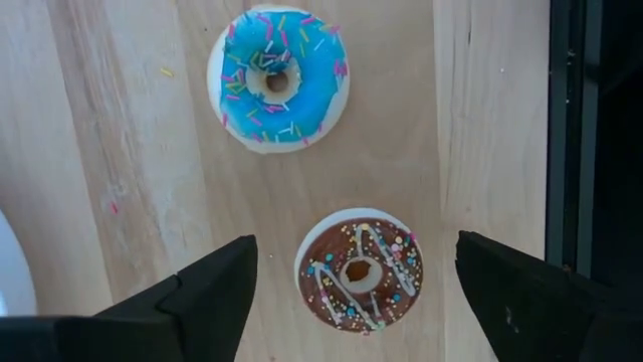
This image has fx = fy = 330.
* **the brown donut at (x=358, y=288) aperture needed:** 46 mm
* **the brown donut at (x=358, y=288) distance from the blue tiny donut at (x=277, y=65):** 86 mm
* **the blue tiny donut at (x=277, y=65) range from camera:** 109 mm
* **the brown donut at (x=358, y=288) depth estimate:** 124 mm
